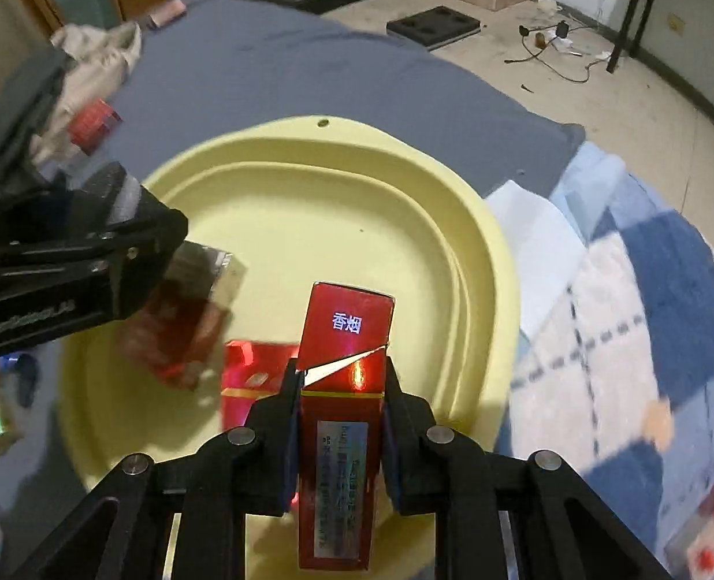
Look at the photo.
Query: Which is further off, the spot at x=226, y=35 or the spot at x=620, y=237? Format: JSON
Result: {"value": "spot at x=226, y=35"}
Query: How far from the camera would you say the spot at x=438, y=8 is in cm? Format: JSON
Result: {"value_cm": 129.7}
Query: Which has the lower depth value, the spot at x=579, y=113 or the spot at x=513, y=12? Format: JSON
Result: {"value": "spot at x=579, y=113"}
